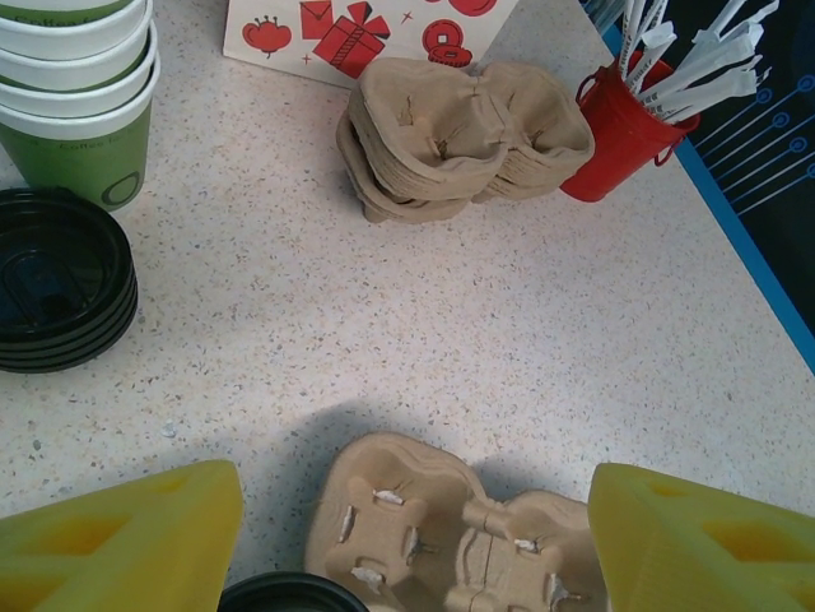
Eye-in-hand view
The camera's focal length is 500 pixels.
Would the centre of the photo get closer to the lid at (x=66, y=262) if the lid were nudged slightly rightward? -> yes
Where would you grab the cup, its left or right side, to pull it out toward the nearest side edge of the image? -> left
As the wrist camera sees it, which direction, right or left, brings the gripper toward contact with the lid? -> left
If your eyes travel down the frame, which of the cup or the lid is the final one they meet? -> the lid
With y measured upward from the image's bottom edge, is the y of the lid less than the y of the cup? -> yes
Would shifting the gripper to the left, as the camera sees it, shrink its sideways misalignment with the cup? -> yes
